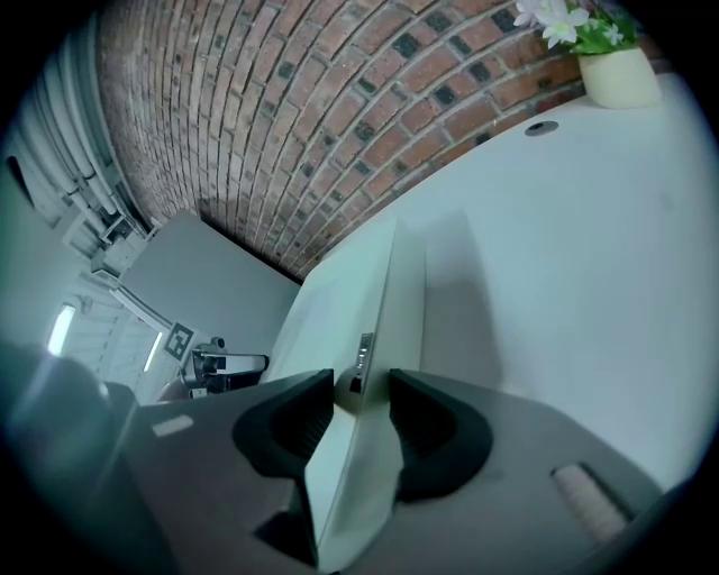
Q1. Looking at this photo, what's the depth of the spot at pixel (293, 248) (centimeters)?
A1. 77.8 cm

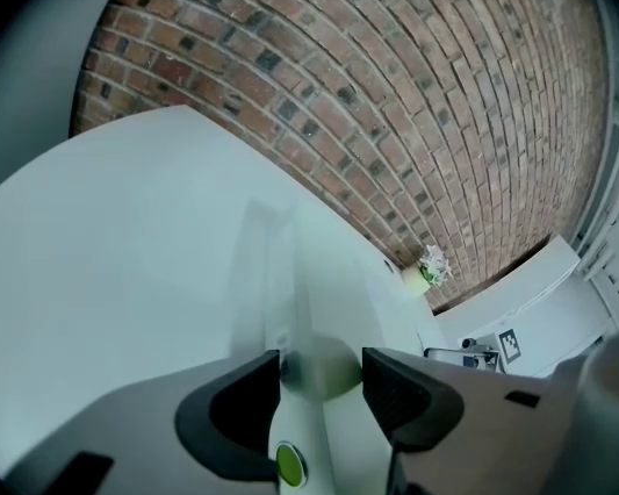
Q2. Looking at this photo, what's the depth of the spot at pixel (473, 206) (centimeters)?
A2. 52.4 cm

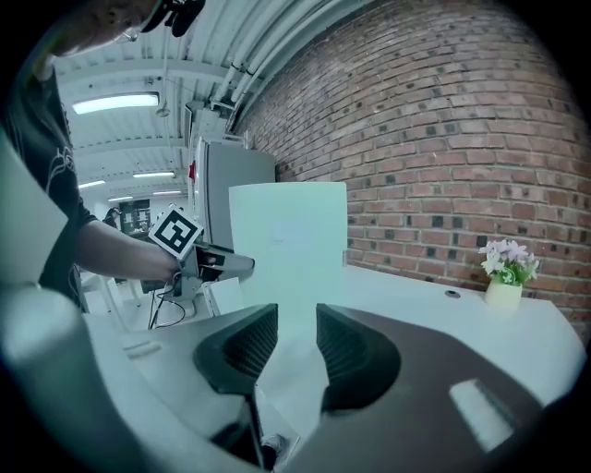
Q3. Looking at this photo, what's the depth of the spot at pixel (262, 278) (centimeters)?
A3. 28.7 cm

